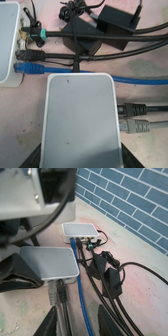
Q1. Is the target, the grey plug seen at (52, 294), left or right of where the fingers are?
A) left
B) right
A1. A

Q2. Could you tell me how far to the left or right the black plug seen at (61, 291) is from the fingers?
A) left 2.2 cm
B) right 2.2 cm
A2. A

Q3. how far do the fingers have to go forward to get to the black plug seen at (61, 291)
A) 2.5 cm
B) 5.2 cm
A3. B

